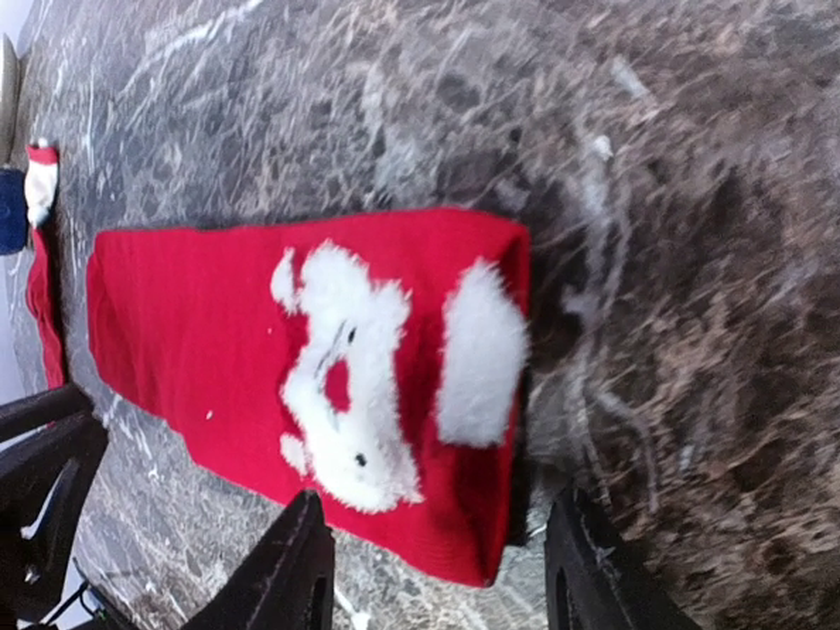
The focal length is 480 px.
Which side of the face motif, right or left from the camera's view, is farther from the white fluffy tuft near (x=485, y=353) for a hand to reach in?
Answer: left
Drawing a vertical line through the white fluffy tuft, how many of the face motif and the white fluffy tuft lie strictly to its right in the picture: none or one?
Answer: none
